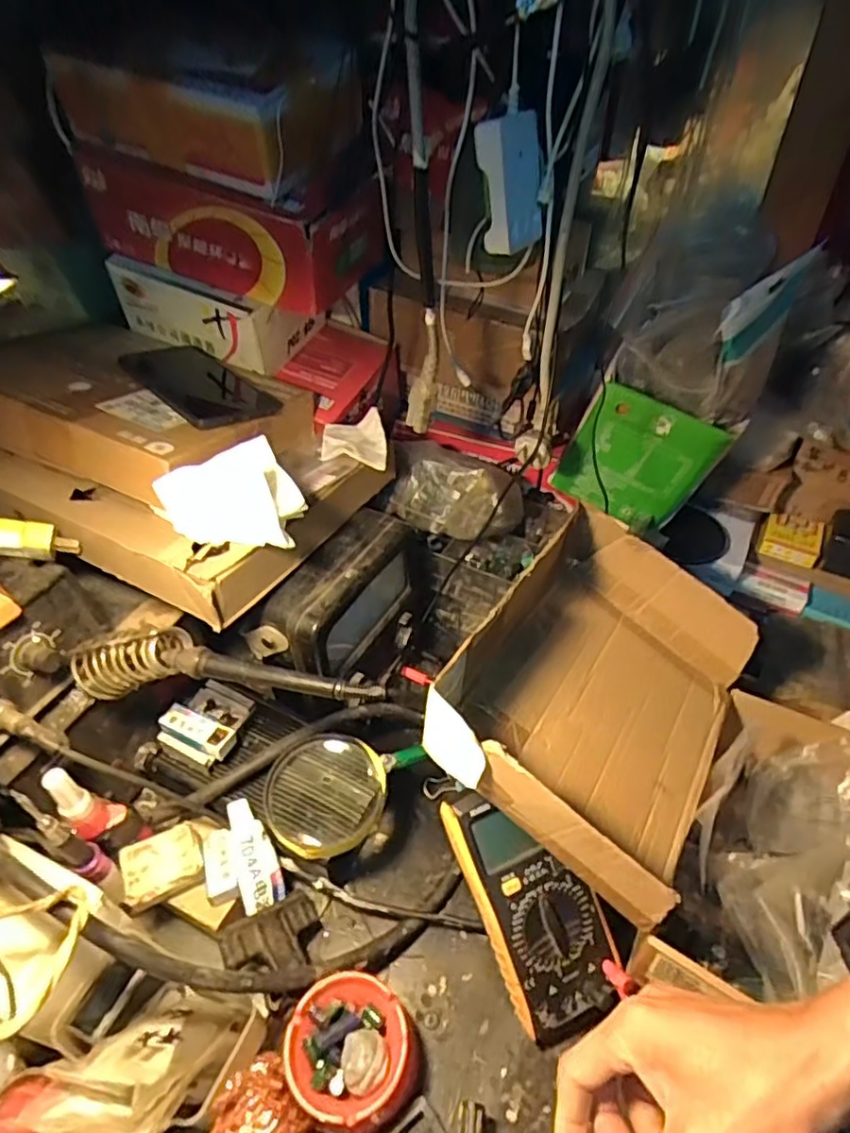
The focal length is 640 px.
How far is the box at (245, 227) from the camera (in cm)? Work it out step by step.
Edge pixels: (95, 223), (385, 242)
True size ≈ 28.2 cm
Apparent size = sqrt((385 - 95)^2 + (242 - 223)^2) = 291 px
Distance = focal length * true size / apparent size = 640 * 28.2 / 291 = 62.0 cm
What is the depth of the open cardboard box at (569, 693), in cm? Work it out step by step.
Edge pixels: (427, 698), (677, 902)
True size ≈ 24.4 cm
Apparent size = sqrt((677 - 427)^2 + (902 - 698)^2) = 323 px
Distance = focal length * true size / apparent size = 640 * 24.4 / 323 = 48.3 cm
